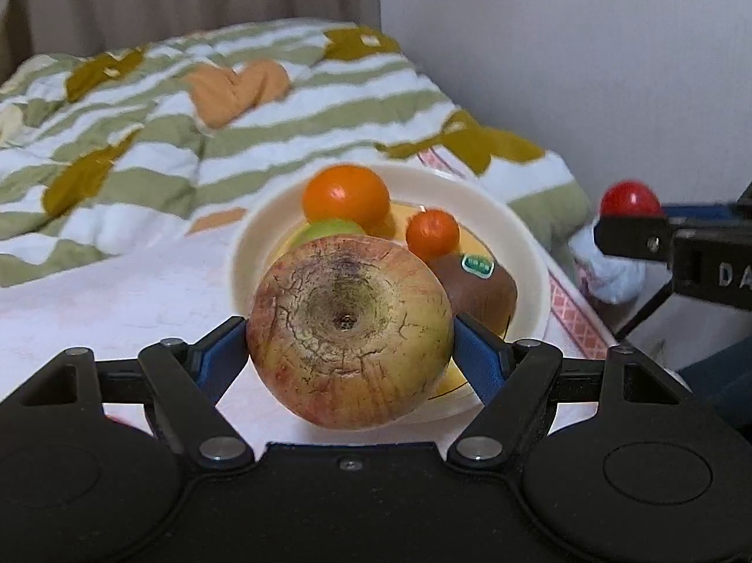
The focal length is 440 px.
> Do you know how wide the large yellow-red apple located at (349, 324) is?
Somewhere near 6.5 cm.
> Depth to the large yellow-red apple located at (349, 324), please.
It's 12.7 cm away.
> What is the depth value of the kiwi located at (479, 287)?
23.4 cm, roughly.
